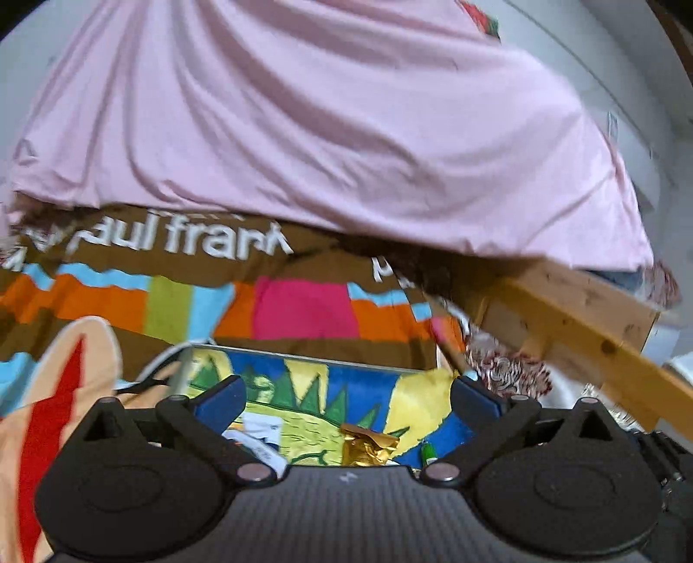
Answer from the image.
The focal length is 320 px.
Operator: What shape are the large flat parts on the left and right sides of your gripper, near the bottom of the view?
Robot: Round, like discs
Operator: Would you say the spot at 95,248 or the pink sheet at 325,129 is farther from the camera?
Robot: The pink sheet at 325,129 is deeper.
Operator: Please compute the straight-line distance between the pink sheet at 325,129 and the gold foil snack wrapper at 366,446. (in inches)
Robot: 19.5 inches
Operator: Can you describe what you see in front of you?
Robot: My black gripper is in front of a shallow container with a blue, yellow and green pattern, which holds a shiny gold item and a few other small things. Behind it is a brown textile with colorful patches and white lettering, and a pale pink cloth hangs above. A wooden frame runs along the right side.
